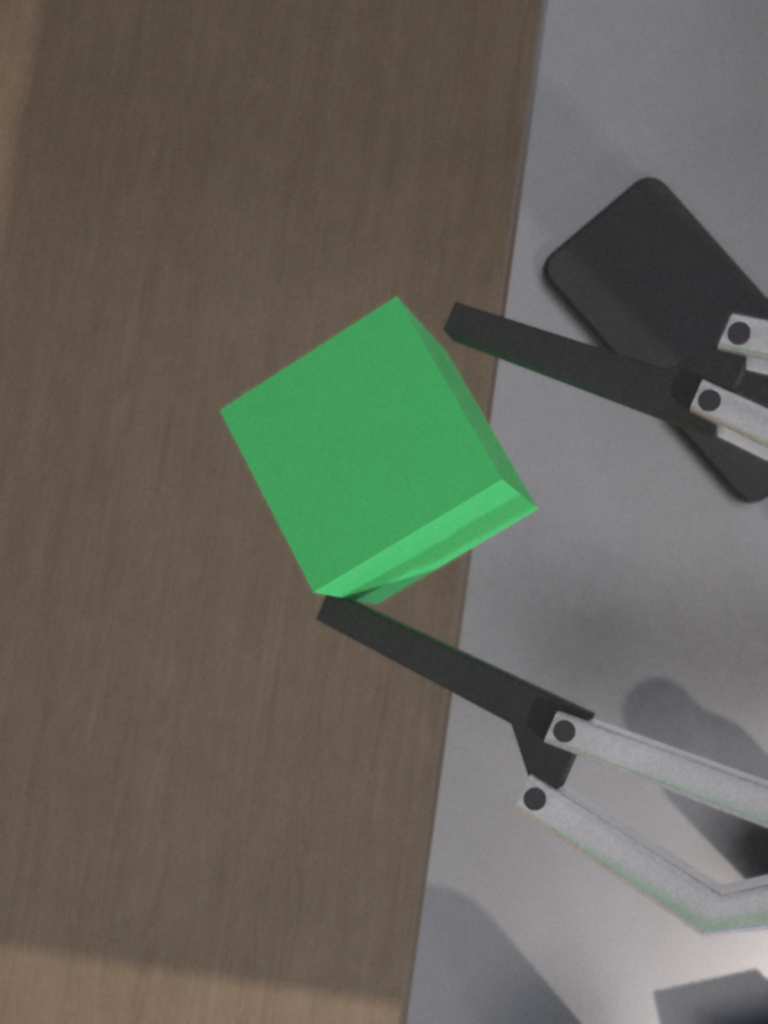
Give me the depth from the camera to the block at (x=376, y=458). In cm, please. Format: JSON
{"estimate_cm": 24.6}

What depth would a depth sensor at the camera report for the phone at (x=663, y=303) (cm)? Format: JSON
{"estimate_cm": 53.9}

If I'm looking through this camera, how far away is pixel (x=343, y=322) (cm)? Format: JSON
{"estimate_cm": 117.9}

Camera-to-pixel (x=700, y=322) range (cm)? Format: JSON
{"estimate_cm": 53.9}

